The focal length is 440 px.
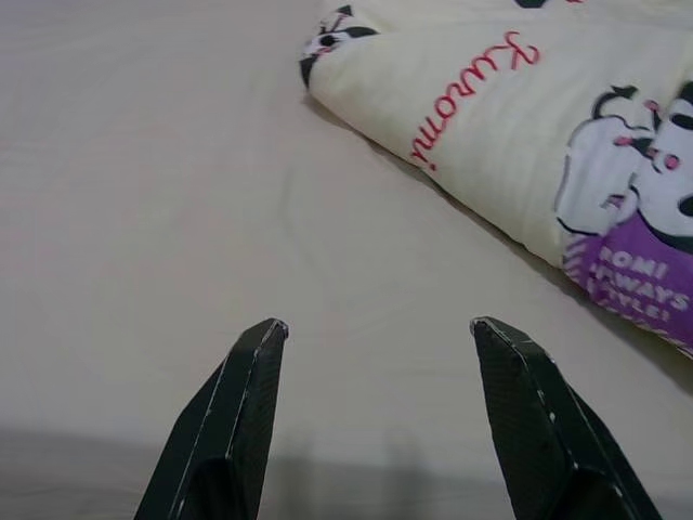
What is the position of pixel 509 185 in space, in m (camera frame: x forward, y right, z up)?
(0.348, 0.125, 0.057)

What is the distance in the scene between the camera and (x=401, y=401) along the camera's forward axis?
284 millimetres

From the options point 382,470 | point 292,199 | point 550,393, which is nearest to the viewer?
point 550,393

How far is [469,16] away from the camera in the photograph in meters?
0.579

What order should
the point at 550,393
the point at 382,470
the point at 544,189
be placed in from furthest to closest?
the point at 544,189, the point at 382,470, the point at 550,393

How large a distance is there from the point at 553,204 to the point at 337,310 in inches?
6.95

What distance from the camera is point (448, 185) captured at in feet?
1.297

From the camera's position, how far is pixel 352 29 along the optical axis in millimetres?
513

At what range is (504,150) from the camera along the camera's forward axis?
0.351 metres

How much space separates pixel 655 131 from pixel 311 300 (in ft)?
0.886

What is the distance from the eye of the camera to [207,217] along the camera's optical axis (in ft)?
1.257

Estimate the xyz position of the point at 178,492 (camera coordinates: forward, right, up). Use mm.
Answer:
(62, -24, -33)

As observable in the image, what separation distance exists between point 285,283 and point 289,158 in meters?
0.157

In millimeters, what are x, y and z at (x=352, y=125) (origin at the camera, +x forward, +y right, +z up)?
(471, 1, 142)

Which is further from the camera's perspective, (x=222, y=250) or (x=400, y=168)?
(x=400, y=168)

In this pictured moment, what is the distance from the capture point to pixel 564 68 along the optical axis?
365 millimetres

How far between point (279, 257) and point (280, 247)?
0.011 meters

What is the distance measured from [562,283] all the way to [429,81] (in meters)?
0.209

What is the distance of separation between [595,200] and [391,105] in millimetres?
203

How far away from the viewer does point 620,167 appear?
30.0 centimetres

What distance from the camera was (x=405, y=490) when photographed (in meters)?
0.267

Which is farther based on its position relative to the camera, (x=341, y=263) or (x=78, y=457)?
(x=341, y=263)
